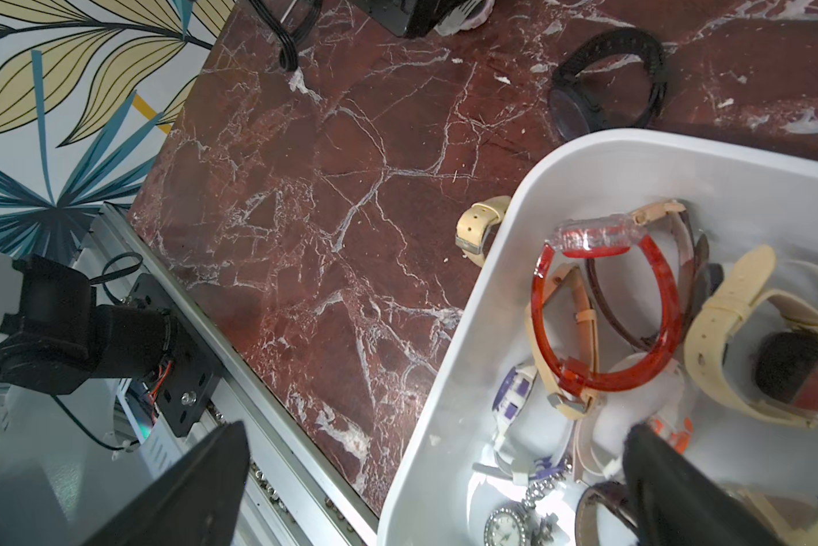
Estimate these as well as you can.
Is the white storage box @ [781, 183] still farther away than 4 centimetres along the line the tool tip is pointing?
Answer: Yep
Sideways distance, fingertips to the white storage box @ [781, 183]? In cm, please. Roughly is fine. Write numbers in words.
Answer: Fourteen centimetres right
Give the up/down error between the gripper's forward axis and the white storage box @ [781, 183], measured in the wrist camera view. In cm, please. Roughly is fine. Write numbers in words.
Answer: Three centimetres up
